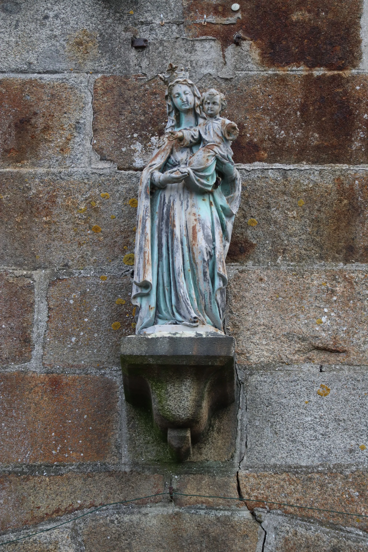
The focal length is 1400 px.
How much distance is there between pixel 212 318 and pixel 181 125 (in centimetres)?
144

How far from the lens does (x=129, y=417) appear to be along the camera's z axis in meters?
7.72

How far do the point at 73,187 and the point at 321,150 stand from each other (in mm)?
1633

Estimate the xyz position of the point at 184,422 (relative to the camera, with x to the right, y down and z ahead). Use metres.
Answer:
(0.00, 0.73, 6.99)

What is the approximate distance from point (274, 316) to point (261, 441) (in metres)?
0.94

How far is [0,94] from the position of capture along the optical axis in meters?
9.48

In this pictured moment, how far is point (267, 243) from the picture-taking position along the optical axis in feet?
28.5

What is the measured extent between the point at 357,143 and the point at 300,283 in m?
1.26

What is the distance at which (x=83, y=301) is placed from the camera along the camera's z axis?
837 cm

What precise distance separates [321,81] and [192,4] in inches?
44.7

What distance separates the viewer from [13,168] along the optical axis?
9.12 metres

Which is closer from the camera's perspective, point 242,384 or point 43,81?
point 242,384

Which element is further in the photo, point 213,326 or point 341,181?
point 341,181

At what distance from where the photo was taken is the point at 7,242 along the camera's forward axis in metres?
8.74

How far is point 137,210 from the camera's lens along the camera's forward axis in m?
8.44

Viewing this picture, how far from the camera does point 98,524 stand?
23.3ft

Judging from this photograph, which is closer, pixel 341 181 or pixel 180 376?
pixel 180 376

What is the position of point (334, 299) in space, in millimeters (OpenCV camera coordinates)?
(899, 139, 8352)

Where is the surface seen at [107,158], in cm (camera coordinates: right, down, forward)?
(-50, -76, 909)

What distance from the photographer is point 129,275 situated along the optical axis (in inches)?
335

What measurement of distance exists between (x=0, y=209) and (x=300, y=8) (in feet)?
8.56
